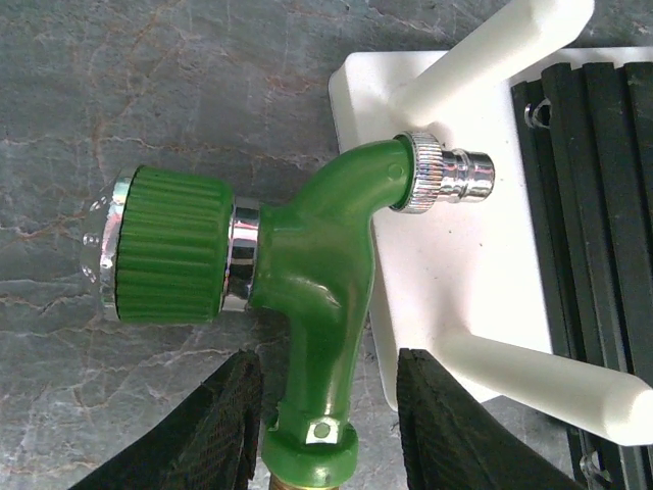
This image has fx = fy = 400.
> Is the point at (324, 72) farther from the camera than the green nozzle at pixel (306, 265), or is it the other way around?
point at (324, 72)
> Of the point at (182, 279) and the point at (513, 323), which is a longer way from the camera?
point at (513, 323)
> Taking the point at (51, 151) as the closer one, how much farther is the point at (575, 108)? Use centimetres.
2.2
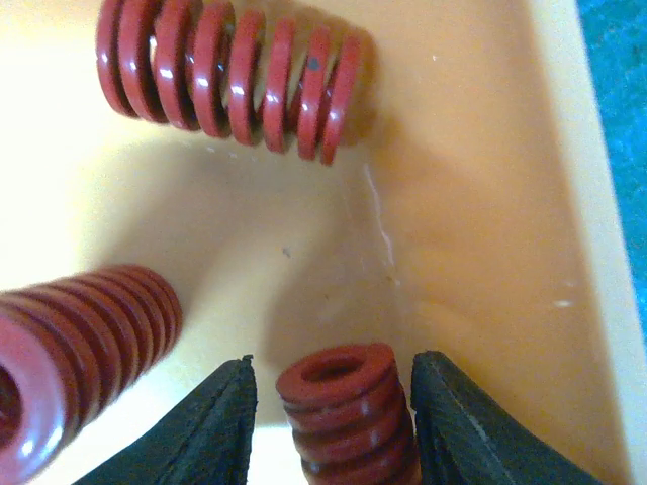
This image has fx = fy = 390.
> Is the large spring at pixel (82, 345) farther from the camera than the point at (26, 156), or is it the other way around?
point at (26, 156)
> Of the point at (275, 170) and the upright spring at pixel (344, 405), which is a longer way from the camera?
point at (275, 170)
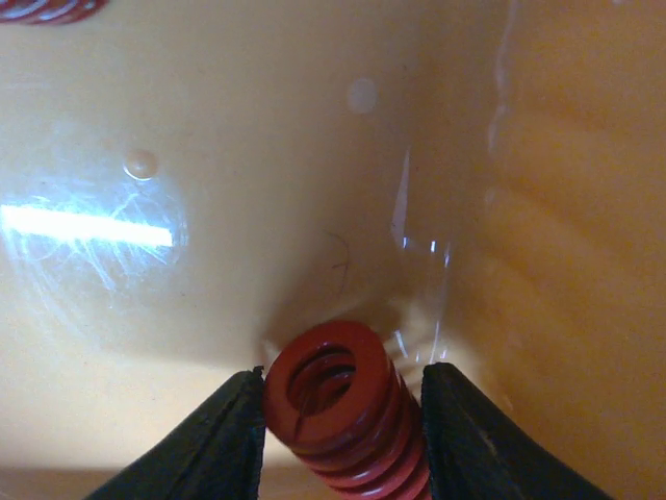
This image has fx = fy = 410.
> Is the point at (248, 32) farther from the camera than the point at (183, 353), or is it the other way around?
point at (183, 353)
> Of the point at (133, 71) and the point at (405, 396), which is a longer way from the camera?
point at (405, 396)
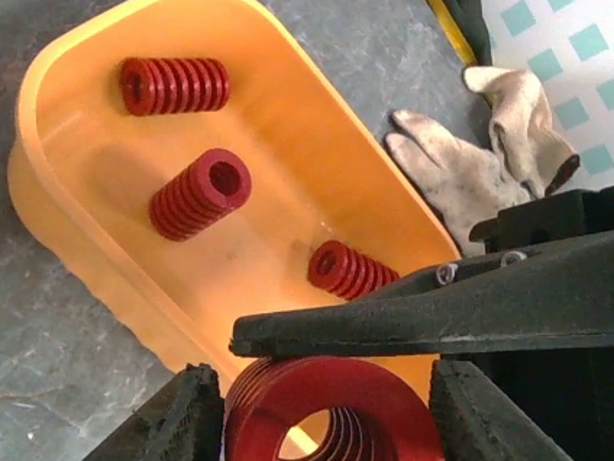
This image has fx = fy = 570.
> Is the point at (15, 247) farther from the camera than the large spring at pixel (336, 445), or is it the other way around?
point at (15, 247)
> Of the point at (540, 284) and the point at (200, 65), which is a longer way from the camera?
point at (200, 65)
